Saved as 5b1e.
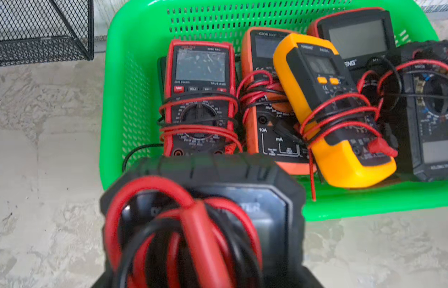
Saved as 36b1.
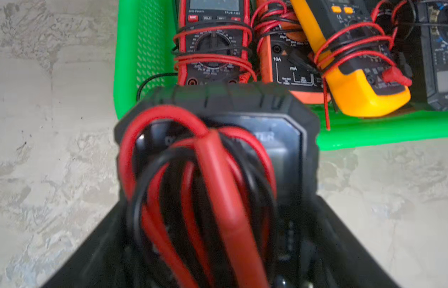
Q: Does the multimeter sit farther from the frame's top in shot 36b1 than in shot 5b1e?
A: No
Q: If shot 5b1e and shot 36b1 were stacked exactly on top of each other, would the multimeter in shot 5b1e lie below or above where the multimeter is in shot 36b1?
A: Below
